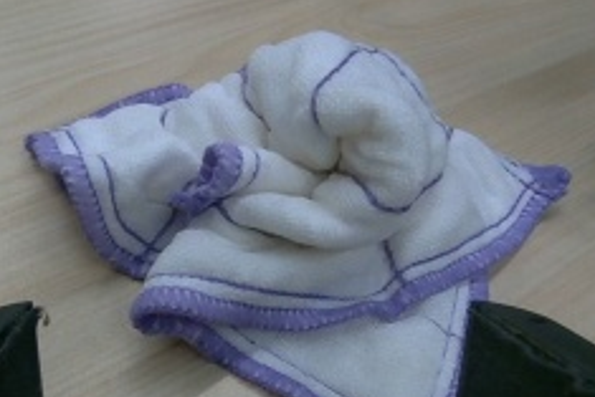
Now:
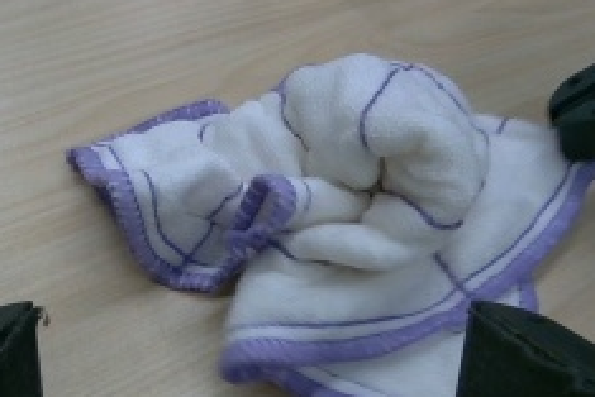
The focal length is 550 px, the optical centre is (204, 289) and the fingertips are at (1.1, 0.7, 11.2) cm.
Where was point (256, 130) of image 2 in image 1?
[217, 112]
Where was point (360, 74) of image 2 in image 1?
[319, 51]
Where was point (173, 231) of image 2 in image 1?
[133, 218]
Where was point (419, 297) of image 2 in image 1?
[355, 281]
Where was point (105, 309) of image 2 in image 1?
[62, 301]
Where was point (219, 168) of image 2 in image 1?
[180, 151]
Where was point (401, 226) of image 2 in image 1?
[344, 203]
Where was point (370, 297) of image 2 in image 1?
[303, 271]
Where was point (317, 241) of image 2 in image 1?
[258, 207]
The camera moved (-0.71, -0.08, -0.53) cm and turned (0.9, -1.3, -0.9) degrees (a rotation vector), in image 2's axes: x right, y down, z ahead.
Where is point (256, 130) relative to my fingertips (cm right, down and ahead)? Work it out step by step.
Same point in image 1: (217, 112)
Lens distortion: small
With the camera's turn undone = (217, 112) rotated by (-0.9, 1.3, 0.9) degrees = (232, 122)
Shift in x = 232 - 256 = -24 px
Pixels from centre = 232 - 204 = 28 px
Depth = (focal length · move right - pixels from centre · move ahead) / shift = (550 · (-0.71) - 28 · (-0.53)) / (-24) = (-390.5 - (-14.84)) / (-24) = -375.66 / (-24) = 15.7 cm
Right of the camera = (x - centre x) · depth / focal length = (256 - 204) · 15.7 / 550 = 1.5 cm
Down from the camera = (y - centre y) · depth / focal length = (130 - 289) · 15.7 / 550 = -4.5 cm
From the fingertips = (right, down, depth) - fingertips = (1.5, -4.5, 15.7) - (1.1, 0.7, 11.2) = (0.4, -5.2, 4.5) cm
Between the fingers? no
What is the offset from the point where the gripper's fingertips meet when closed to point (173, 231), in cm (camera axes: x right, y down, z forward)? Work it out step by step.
Same point in image 1: (133, 218)
Lens distortion: small
With the camera's turn undone = (133, 218) rotated by (-0.9, 1.3, 0.9) degrees = (147, 226)
Shift in x = 147 - 173 = -26 px
Pixels from centre = 147 - 204 = -57 px
Depth = (focal length · move right - pixels from centre · move ahead) / shift = (550 · (-0.71) - (-57) · (-0.53)) / (-26) = (-390.5 - 30.21) / (-26) = -420.71 / (-26) = 16.2 cm
Right of the camera = (x - centre x) · depth / focal length = (173 - 204) · 16.2 / 550 = -0.9 cm
Down from the camera = (y - centre y) · depth / focal length = (231 - 289) · 16.2 / 550 = -1.7 cm
From the fingertips = (right, down, depth) - fingertips = (-0.9, -1.7, 16.2) - (1.1, 0.7, 11.2) = (-2.0, -2.4, 5.0) cm
Between the fingers? no
